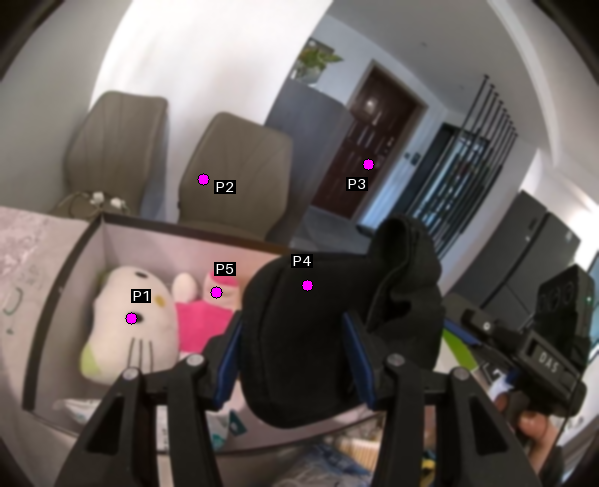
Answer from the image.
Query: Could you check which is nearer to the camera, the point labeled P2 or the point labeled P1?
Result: the point labeled P1
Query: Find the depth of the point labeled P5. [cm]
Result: 22.6 centimeters
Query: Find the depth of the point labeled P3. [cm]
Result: 283.8 centimeters
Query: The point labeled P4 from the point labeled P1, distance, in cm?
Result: 14.7 centimeters
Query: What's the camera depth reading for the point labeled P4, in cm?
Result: 10.7 centimeters
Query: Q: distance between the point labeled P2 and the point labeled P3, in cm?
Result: 258.5 centimeters
